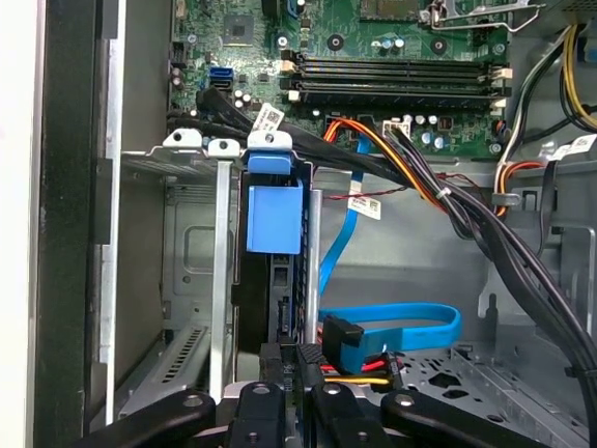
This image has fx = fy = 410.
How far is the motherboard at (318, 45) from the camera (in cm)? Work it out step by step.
True size ≈ 24.4 cm
Opposite edges: (174, 37), (507, 57)
Size in the image = √((507 - 174)² + (57 - 37)²) = 334 px
Depth = focal length × true size / size in the image = 410 × 24.4 / 334 = 30.0 cm
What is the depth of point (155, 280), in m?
0.29
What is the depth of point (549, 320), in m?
0.19
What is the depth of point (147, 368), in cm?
23.5
